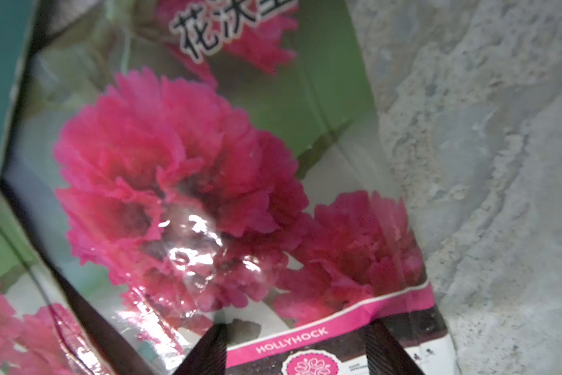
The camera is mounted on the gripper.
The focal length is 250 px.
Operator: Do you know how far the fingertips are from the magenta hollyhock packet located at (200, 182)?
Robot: 65 millimetres
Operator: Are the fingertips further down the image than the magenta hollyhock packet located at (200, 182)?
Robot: yes
